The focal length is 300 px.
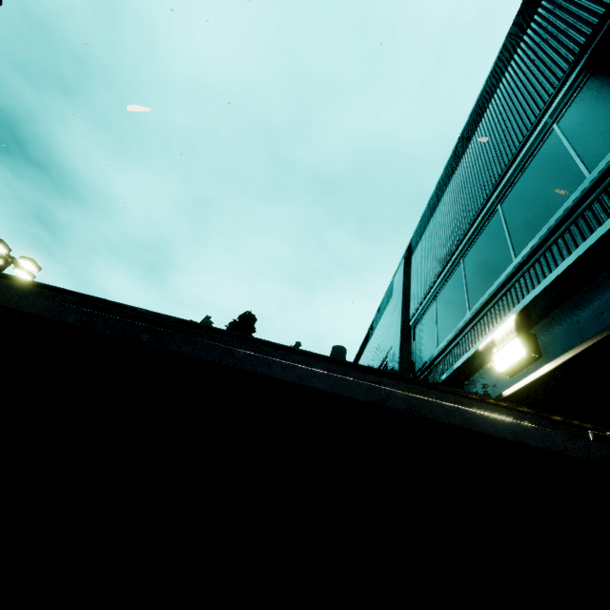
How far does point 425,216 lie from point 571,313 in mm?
5779

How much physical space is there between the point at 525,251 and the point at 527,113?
2.28 metres

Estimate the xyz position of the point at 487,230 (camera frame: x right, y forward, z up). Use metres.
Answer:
(2.96, 4.95, 1.21)

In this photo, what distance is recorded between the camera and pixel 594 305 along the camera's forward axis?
248cm

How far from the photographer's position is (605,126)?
2998 millimetres

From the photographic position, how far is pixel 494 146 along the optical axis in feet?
17.0

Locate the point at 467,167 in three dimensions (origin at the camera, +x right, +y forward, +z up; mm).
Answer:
(3307, 6207, 2803)

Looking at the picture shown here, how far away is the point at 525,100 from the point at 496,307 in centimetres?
317

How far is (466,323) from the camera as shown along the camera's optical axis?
4.60 meters

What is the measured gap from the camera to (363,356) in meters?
13.3

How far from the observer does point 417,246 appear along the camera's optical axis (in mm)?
8633

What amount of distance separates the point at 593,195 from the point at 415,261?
5.79m

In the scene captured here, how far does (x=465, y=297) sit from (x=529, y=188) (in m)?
1.82

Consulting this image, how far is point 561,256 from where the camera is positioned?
2977mm

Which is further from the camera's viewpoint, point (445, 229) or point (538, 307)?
point (445, 229)

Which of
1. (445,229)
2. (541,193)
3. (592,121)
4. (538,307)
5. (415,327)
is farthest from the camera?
(415,327)

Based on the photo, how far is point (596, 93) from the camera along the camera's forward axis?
10.6ft

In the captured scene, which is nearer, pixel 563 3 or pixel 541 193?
pixel 541 193

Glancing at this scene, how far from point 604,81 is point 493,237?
2.01 meters

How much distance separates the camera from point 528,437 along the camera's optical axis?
1551mm

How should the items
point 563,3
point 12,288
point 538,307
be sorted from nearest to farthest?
point 12,288 → point 538,307 → point 563,3

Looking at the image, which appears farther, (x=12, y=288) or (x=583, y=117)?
(x=583, y=117)

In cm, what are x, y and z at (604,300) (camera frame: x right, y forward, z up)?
(236, 240, 3)
